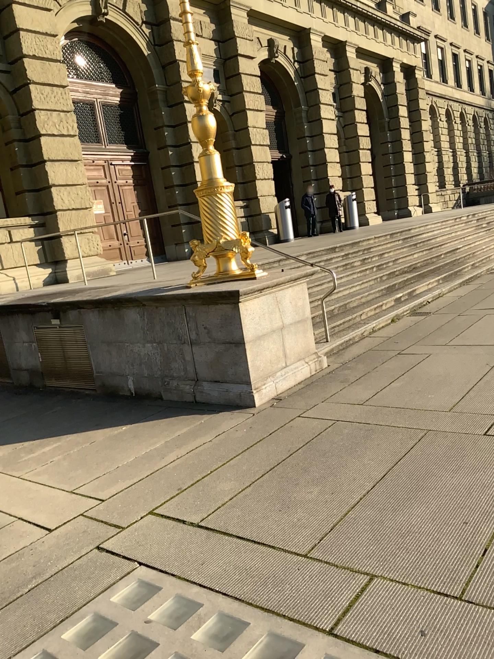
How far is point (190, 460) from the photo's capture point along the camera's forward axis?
13.3 feet

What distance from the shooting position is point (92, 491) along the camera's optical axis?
12.3 feet

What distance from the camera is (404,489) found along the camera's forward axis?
122 inches

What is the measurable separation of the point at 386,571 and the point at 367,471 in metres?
1.02

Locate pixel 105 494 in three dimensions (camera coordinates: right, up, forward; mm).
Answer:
(-941, -1153, 3672)

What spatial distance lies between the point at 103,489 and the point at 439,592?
7.69 ft

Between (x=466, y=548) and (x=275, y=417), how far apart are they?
2.31 meters

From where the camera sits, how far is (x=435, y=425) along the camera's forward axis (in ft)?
13.1

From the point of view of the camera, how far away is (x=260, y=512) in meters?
3.12

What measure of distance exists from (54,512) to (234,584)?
60.3 inches

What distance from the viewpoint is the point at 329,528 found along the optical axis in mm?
2840

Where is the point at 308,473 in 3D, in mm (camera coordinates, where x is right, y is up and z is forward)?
(405, -974, 3523)

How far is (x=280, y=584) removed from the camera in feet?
8.07

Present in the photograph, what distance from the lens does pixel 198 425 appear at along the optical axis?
478 centimetres

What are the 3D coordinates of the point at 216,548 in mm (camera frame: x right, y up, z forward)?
(-154, -1169, 2832)

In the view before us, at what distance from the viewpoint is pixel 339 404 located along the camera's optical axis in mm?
4719
